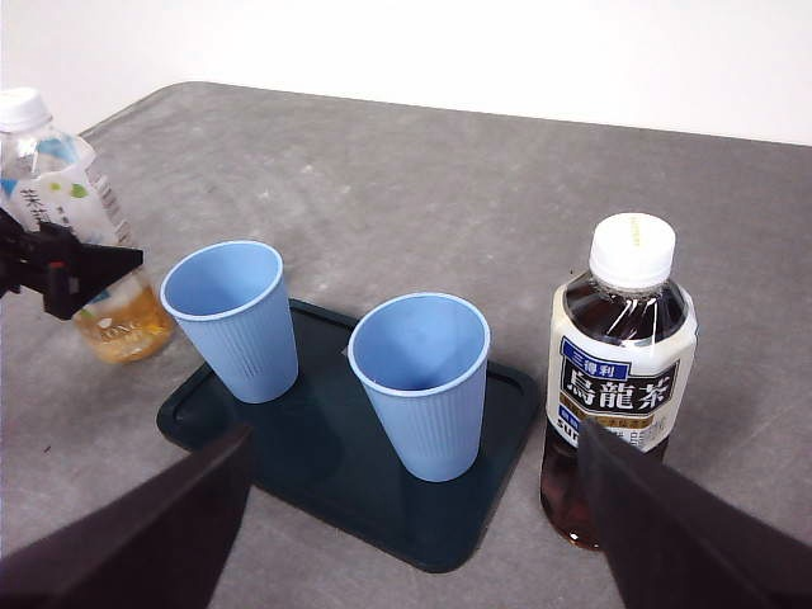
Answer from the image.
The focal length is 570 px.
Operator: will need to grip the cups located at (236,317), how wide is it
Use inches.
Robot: 3.0in
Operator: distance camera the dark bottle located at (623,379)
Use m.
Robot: 0.240m
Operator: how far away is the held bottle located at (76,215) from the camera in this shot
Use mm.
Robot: 383mm
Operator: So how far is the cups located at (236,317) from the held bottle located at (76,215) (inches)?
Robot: 5.1in
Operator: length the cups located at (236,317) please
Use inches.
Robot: 4.8in
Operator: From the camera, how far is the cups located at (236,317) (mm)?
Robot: 371mm
